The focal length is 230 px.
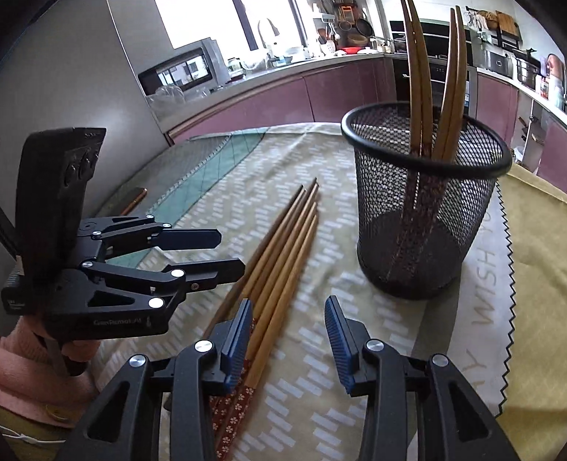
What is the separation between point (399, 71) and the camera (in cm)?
151.5

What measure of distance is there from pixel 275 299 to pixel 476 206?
0.131 metres

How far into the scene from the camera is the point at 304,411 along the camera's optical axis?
0.093 metres

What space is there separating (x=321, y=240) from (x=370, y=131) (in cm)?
9.3

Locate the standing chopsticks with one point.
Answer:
(417, 68)

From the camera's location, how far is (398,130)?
11.7 centimetres

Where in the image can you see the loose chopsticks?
(281, 247)

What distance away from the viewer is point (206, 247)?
192mm

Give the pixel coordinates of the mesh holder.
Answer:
[425, 200]

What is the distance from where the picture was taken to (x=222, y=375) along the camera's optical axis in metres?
0.065

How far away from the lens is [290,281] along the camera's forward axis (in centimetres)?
15.4

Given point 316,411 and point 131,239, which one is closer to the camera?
point 316,411

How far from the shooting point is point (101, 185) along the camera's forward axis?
40.0 cm

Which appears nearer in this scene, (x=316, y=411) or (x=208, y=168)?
(x=316, y=411)

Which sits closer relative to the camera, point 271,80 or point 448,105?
point 448,105

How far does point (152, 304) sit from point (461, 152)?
0.183 m

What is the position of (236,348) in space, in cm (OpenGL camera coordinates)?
(-1.9, -4.7, -8.1)

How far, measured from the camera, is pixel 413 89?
0.330 feet

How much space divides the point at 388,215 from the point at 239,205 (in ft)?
0.580

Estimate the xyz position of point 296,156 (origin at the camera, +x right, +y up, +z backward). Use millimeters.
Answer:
(16, 97, -284)

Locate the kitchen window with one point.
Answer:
(219, 20)
